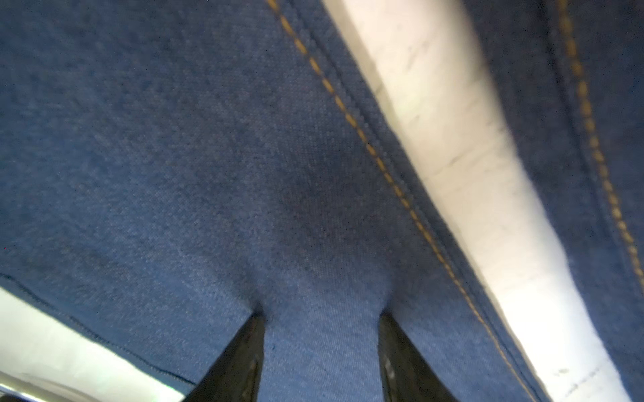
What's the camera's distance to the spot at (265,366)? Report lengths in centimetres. 11.3 centimetres from the camera.
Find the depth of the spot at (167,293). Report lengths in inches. Depth: 3.7 inches.
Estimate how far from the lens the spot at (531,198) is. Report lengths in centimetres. It's roughly 6.6 centimetres from the lens.
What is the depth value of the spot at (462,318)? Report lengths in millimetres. About 89 millimetres.
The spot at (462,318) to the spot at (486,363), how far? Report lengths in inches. The distance is about 1.4 inches.
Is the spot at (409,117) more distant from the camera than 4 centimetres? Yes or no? yes
